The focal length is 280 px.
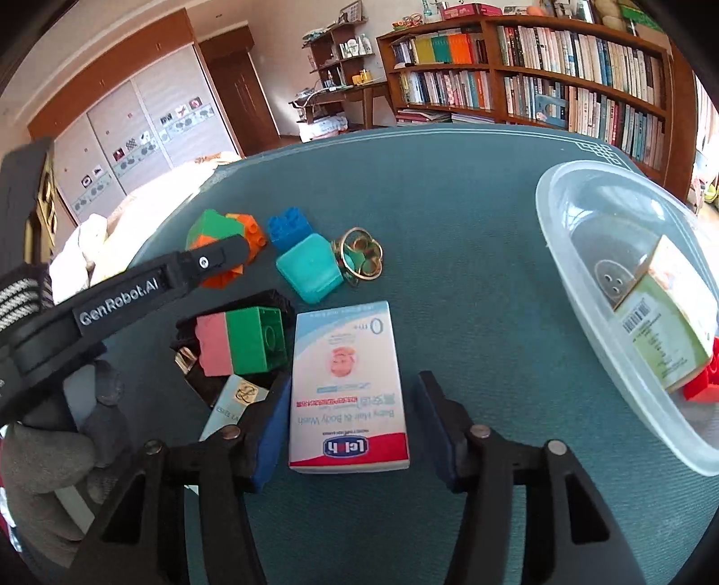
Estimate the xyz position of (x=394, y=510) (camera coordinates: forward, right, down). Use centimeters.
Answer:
(9.0, 1.6, 8.3)

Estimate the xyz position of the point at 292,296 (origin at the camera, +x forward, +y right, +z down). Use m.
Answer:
(0.181, -0.041, -0.007)

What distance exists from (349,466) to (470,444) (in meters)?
0.044

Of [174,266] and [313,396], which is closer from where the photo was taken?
[174,266]

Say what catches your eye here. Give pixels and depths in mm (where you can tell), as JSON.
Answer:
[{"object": "white baby-wash box", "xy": [348, 387], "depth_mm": 108}, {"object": "clear plastic bowl", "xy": [580, 252]}, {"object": "pink-and-green block", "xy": [243, 344], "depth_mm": 124}, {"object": "gold ring ornament", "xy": [360, 263]}]

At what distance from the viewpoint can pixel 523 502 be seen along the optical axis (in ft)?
0.244

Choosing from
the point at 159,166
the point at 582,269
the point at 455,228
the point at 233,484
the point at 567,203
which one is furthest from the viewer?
the point at 159,166

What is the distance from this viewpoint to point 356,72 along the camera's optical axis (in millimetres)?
1632

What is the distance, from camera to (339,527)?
89 millimetres

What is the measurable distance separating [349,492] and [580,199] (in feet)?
0.729

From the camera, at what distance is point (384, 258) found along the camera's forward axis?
180mm

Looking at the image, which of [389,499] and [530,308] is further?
[530,308]

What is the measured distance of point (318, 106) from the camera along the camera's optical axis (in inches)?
85.32

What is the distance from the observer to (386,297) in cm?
15.9

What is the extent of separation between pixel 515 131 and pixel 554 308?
13.01 inches

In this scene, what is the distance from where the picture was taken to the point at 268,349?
0.418 ft

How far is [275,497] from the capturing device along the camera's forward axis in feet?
0.338

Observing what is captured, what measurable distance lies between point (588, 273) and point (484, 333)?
62 mm
